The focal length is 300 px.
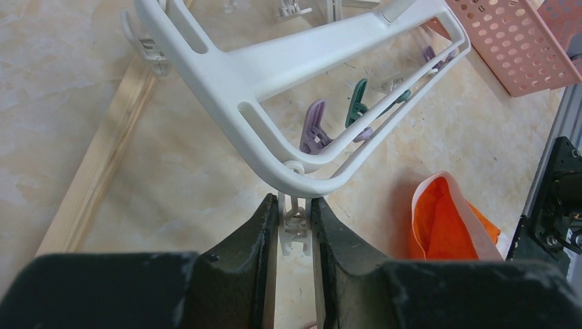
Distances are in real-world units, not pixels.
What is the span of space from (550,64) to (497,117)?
87 mm

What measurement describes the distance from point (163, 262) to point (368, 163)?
296 mm

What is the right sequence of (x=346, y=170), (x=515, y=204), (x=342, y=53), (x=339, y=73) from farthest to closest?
(x=515, y=204), (x=339, y=73), (x=342, y=53), (x=346, y=170)

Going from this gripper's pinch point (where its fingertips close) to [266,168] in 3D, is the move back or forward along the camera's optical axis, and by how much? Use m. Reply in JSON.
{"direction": "back", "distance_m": 0.030}

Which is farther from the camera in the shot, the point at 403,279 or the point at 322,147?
the point at 322,147

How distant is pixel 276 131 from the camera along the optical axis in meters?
0.127

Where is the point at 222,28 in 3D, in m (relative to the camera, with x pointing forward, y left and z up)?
(0.265, 0.066, 0.122)

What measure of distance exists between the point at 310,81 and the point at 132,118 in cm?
16.4

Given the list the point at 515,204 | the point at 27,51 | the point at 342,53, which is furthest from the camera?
the point at 515,204

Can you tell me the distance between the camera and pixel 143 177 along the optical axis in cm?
22.1

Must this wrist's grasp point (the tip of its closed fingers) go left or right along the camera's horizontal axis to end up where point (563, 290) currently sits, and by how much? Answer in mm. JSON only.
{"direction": "right", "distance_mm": 28}

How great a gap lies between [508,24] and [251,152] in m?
0.426

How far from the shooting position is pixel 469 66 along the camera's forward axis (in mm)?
417

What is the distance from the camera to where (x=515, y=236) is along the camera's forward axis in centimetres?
40.6

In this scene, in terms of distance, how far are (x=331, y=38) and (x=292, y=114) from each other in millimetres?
113

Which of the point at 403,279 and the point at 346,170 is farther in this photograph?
the point at 346,170

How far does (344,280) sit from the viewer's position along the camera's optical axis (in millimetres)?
63

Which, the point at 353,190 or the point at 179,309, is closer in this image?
the point at 179,309

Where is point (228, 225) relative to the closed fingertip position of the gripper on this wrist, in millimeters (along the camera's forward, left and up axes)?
(93, 55, -31)

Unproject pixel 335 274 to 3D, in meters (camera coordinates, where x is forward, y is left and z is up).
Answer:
(0.075, -0.010, -0.028)

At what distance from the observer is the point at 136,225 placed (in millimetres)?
214

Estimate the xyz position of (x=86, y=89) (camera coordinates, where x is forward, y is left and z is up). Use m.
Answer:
(0.213, 0.152, 0.054)

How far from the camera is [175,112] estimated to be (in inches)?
9.32

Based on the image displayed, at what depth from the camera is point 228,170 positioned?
0.249 meters

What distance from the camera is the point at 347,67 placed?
0.320 m

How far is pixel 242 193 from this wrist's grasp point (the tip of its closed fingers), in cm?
11.2

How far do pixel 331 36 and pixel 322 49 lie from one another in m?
0.017
